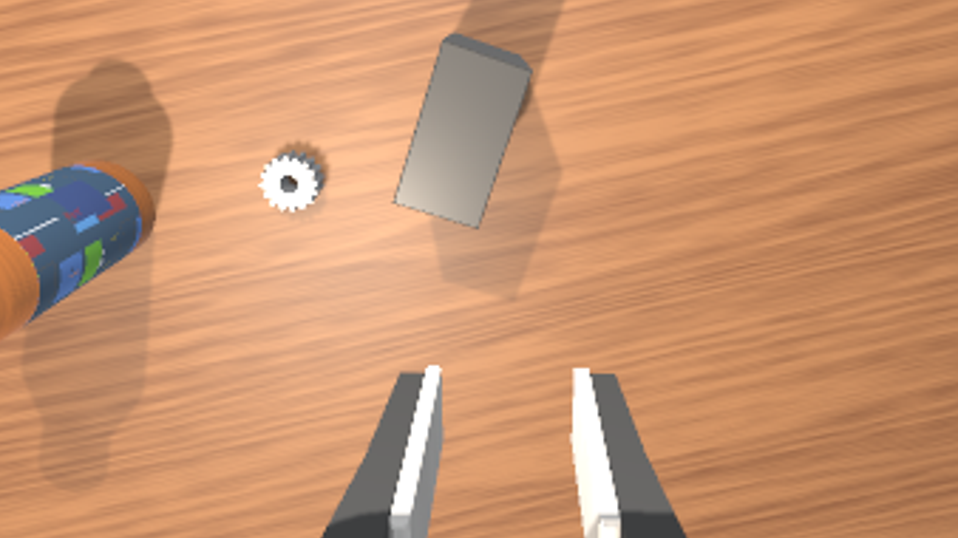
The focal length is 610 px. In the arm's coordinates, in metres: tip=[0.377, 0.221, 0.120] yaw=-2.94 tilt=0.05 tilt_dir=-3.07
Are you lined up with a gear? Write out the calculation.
Gear: at (290, 191)
Going straight down, the gripper lands at: (492, 144)
Gap right in the picture ≈ -0.111 m
Gap up in the picture ≈ -0.045 m
Picture right, in the arm's axes = (cos(yaw), sin(yaw)) = (cos(-2.94), sin(-2.94)) = (-0.980, -0.200)
Picture up, in the arm's axes = (-sin(yaw), cos(yaw)) = (0.200, -0.980)
Move = gap right × picture right + gap up × picture up = -0.111 × (-0.980, -0.200) + (-0.045) × (0.200, -0.980) = (0.100, 0.066) m
Goal = tip + move = (0.377, 0.221) + (0.100, 0.066) = (0.477, 0.287) m
Distance to move = √(0.100² + 0.066²) = 0.120 m
Lined up (within 0.02 m)? 0.120 ≥ 0.02, so no
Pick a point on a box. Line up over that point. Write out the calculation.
Box: at (463, 128)
Going straight down, the gripper lands at: (492, 144)
Gap right in the picture ≈ -0.012 m
Gap up in the picture ≈ 0.007 m
Picture right, in the arm's axes = (cos(yaw), sin(yaw)) = (cos(-2.94), sin(-2.94)) = (-0.980, -0.200)
Picture up, in the arm's axes = (-sin(yaw), cos(yaw)) = (0.200, -0.980)
Move = gap right × picture right + gap up × picture up = -0.012 × (-0.980, -0.200) + 0.007 × (0.200, -0.980) = (0.013, -0.004) m
Goal = tip + move = (0.377, 0.221) + (0.013, -0.004) = (0.390, 0.217) m
Distance to move = √(0.013² + (-0.004)²) = 0.014 m
Already lined up (within 0.02 m)? 0.014 < 0.02, so yes
